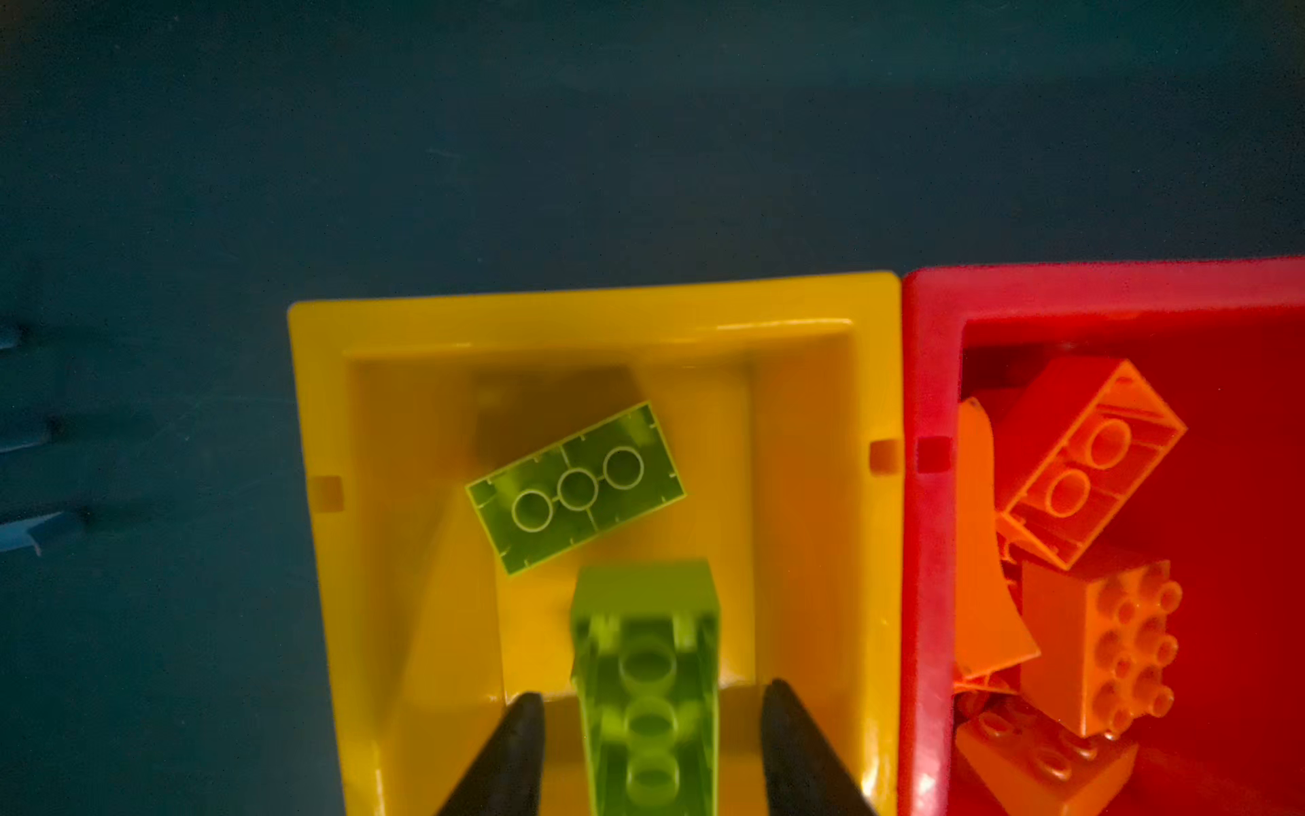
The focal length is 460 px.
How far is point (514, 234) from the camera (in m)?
0.165
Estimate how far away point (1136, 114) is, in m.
0.168
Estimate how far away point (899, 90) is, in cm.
16.5
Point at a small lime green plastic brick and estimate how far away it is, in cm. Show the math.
Location: (605, 477)
Edges: (486, 531), (667, 448)
Size in pixels = √((667 - 486)² + (531 - 448)²) = 199 px
Real size ≈ 6.0 cm
Depth = focal length × real size / size in pixels = 460 × 6.0 / 199 = 13.9 cm
